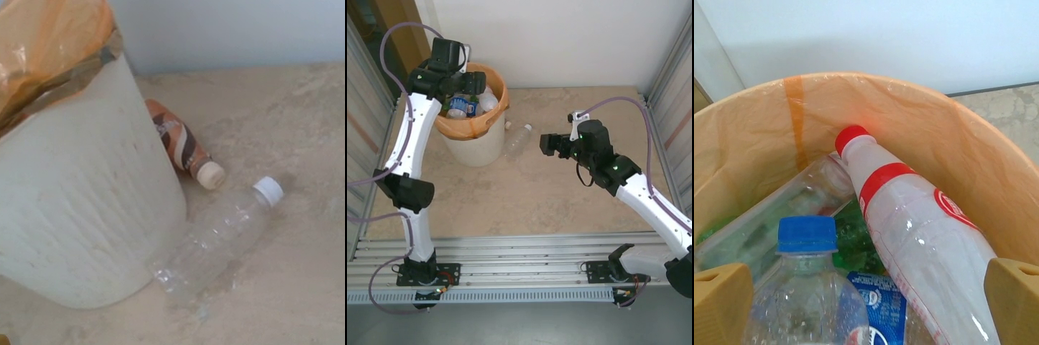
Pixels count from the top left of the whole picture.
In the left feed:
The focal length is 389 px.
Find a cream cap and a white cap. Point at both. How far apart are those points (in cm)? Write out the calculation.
Cream cap: at (211, 175), depth ≈ 47.1 cm
White cap: at (269, 190), depth ≈ 41.1 cm
Offset in the image plane ≈ 6.4 cm
Depth offset = 47.1 - 41.1 = 6.0 cm
Straight-line distance = √(offset in the image plane² + depth offset²) = √(6.4² + 6.0²) = 8.8 cm
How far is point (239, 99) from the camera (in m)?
0.58
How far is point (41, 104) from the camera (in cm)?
23.9
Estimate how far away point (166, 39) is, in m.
0.65
